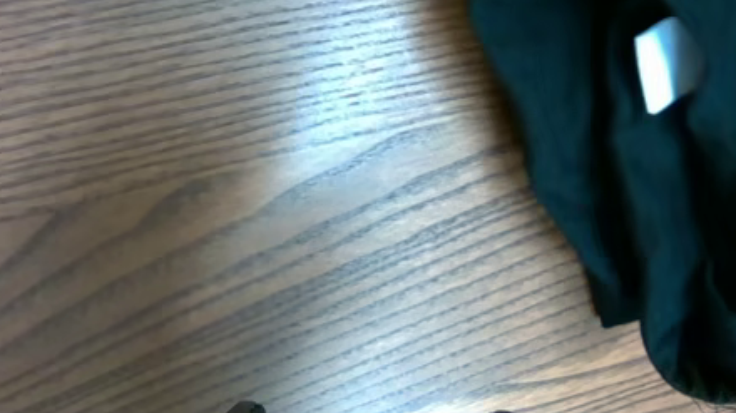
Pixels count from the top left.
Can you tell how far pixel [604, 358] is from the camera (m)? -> 0.248
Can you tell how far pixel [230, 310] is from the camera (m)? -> 0.214
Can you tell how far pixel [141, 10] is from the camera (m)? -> 0.195
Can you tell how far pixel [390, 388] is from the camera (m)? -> 0.231
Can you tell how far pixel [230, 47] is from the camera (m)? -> 0.201
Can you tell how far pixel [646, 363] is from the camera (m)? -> 0.253
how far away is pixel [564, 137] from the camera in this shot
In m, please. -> 0.220
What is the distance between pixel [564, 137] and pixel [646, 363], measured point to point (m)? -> 0.121
